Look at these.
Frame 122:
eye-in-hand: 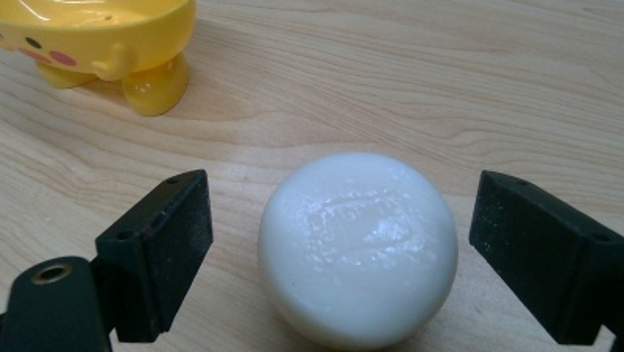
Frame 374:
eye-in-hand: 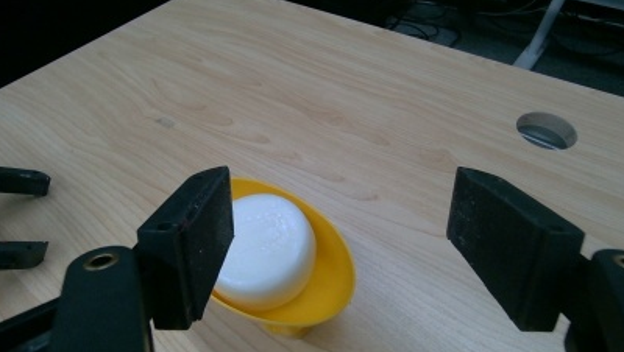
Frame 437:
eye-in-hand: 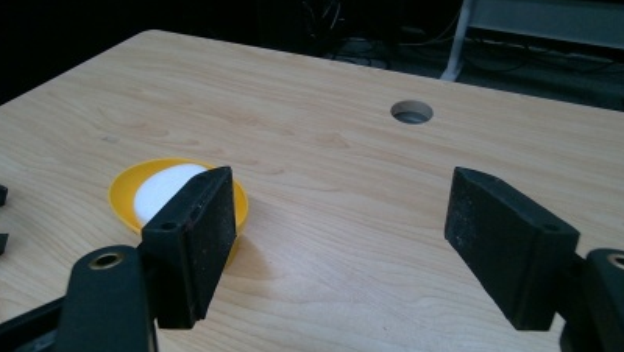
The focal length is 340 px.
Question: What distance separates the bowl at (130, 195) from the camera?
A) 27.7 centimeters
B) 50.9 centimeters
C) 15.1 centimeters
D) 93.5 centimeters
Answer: A)

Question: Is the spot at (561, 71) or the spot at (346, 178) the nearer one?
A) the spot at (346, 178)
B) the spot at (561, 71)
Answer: A)

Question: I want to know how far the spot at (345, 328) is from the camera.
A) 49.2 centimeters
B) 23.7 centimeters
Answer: B)

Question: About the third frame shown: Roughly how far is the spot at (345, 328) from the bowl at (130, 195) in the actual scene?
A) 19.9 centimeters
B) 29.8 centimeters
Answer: A)

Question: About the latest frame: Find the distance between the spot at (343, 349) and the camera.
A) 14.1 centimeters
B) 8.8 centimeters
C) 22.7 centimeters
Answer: C)

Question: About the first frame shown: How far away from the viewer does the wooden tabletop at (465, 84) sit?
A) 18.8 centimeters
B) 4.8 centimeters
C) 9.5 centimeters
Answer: A)

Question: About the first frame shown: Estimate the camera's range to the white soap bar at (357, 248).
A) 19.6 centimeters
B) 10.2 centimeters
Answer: B)

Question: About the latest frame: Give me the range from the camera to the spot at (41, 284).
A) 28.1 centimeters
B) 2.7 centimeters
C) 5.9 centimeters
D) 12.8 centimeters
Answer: A)

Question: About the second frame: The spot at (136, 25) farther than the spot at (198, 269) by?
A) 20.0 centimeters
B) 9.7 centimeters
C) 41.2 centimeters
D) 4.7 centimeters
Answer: C)

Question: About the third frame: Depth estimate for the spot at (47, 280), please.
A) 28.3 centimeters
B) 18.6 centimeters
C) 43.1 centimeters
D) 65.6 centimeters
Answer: A)

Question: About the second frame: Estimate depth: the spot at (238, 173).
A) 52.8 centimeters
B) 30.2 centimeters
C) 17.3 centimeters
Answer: B)

